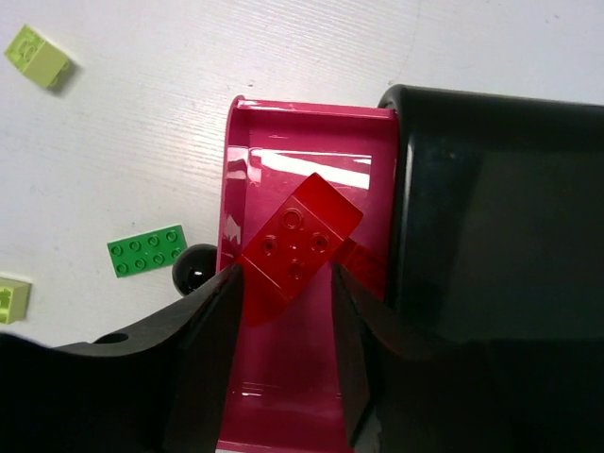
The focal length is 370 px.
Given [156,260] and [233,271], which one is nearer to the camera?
[233,271]

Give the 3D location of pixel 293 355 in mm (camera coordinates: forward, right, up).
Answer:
(210, -5, -70)

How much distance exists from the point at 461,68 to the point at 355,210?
244mm

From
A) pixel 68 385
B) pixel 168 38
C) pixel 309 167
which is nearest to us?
pixel 68 385

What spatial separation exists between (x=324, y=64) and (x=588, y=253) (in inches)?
9.83

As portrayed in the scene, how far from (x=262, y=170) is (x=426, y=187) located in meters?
0.085

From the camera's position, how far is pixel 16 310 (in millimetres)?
311

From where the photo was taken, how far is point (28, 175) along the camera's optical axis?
12.44 inches

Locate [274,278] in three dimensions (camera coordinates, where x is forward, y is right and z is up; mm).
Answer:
(163, -12, -21)

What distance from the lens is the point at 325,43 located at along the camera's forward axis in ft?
1.051

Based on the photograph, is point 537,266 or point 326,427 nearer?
point 537,266

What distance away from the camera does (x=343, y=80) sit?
0.324 metres

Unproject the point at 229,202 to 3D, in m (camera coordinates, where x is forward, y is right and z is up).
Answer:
(0.170, -0.033, 0.014)

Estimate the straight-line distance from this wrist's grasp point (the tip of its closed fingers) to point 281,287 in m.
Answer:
0.016

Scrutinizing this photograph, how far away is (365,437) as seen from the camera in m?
0.082

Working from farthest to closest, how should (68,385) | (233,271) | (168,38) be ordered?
(168,38), (233,271), (68,385)

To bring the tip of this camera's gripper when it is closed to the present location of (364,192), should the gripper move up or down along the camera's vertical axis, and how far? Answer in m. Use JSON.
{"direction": "up", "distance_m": 0.037}

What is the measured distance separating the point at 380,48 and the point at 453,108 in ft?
0.661

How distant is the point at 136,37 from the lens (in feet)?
1.022

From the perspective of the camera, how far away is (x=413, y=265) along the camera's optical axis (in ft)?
0.499

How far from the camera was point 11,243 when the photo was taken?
0.320 m

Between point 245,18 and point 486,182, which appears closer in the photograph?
point 486,182

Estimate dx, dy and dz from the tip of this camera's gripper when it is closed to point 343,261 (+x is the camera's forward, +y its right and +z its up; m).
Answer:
(0.041, 0.027, 0.001)

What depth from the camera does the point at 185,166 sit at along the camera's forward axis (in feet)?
1.058

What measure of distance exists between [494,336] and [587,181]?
0.249 ft

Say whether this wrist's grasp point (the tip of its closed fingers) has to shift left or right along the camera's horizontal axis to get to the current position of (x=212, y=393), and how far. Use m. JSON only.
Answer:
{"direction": "left", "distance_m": 0.020}

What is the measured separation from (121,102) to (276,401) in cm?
27.3
